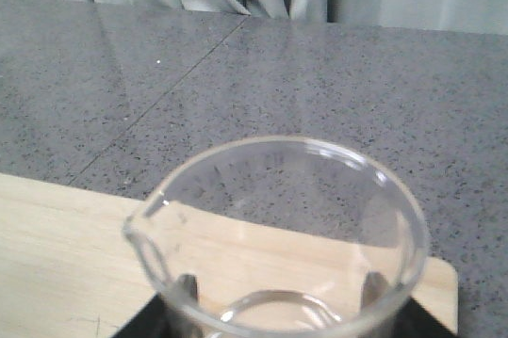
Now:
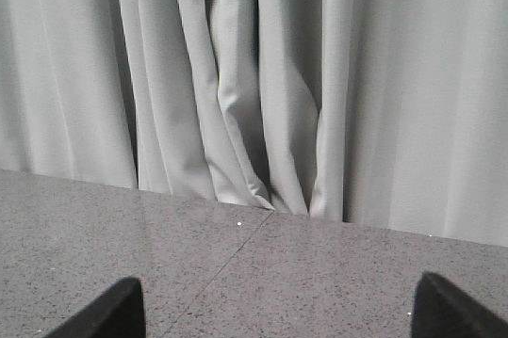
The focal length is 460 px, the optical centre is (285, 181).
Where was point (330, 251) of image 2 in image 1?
[313, 49]
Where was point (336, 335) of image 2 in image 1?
[319, 120]
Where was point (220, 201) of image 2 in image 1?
[187, 8]
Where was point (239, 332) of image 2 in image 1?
[213, 122]
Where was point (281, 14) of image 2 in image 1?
out of view
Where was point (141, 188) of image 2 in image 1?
[97, 1]
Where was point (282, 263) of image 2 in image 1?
[259, 61]
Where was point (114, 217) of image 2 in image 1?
[67, 27]
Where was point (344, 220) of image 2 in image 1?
[329, 21]
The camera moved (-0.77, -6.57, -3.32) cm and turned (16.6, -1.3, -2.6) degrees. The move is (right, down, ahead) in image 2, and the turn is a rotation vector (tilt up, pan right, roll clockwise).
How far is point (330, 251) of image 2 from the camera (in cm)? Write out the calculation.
In image 1: (313, 49)
Lens distortion: small
Corrected for the turn = (313, 49) rotated by (-16.6, 1.3, 2.6) degrees = (325, 187)
Parallax in y = 187 − 251 = -64 px
Pixels from centre = 187 − 181 = 6 px
Depth = (focal length × move down − pixels from centre × move ahead) ÷ parallax = (460 × (-6.57) − 6 × (-3.32)) ÷ (-64) = (-3022.2 − (-19.92)) ÷ (-64) = -3002.28 ÷ (-64) = 46.9 cm
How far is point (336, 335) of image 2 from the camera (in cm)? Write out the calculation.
In image 1: (319, 120)
Lens distortion: small
Corrected for the turn = (319, 120) rotated by (-16.6, 1.3, 2.6) degrees = (329, 256)
Parallax in y = 256 − 335 = -79 px
Pixels from centre = 256 − 181 = 75 px
Depth = (focal length × move down − pixels from centre × move ahead) ÷ parallax = (460 × (-6.57) − 75 × (-3.32)) ÷ (-79) = (-3022.2 − (-249)) ÷ (-79) = -2773.2 ÷ (-79) = 35.1 cm
